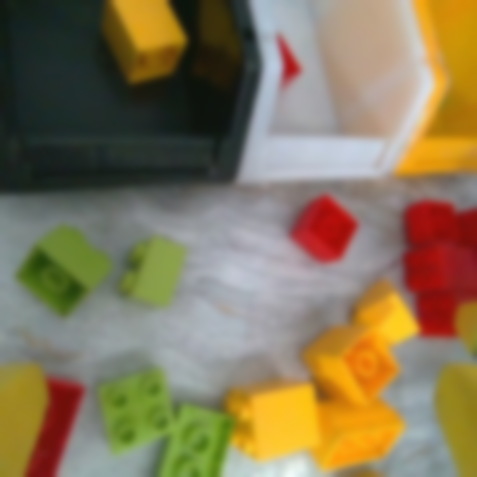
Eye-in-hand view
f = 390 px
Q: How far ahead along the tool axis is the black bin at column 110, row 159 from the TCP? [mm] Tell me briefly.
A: Estimated 114mm.
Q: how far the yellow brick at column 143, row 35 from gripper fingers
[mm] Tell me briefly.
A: Looks like 196mm.
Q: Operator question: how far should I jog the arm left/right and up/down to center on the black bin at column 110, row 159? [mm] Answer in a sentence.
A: Shift it 61mm to the left and 26mm up.
